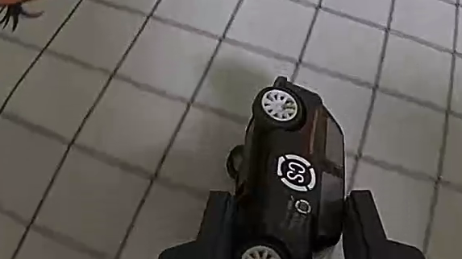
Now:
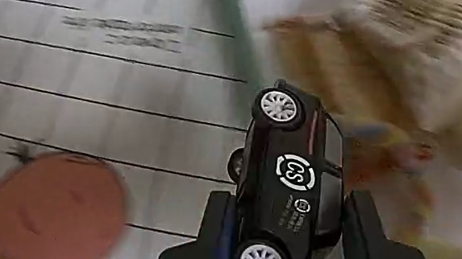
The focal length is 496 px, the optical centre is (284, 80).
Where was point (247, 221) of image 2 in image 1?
on the gripper
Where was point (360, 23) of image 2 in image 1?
out of view
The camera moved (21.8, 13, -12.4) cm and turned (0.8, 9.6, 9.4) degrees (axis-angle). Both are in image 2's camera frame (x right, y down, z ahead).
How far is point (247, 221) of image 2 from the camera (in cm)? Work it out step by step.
Match in image 1: it moves with the camera, so can't triangulate
Depth: about 10.9 cm
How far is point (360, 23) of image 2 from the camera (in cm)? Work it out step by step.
Match in image 1: out of view, so can't triangulate
Depth: about 24.1 cm
